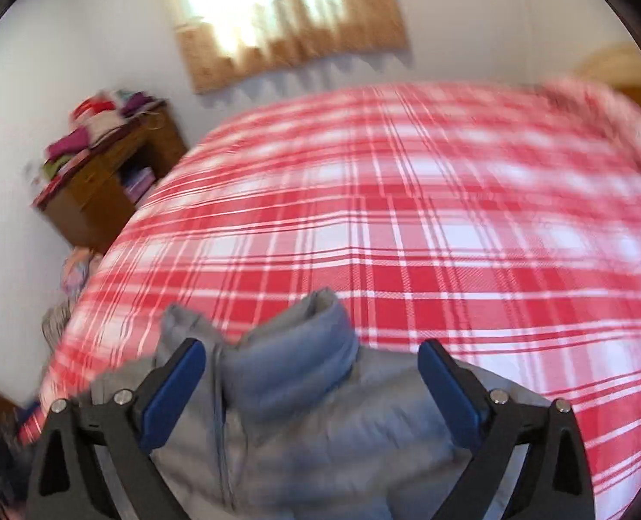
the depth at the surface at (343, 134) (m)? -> About 0.520 m from the camera.
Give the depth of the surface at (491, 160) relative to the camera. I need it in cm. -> 35.6 cm from the camera.
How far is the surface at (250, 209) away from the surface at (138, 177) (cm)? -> They're about 158.7 cm apart.
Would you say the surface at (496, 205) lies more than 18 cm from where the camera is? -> yes
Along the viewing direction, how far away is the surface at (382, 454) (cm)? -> It's about 13.4 cm away.
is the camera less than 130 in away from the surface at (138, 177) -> yes
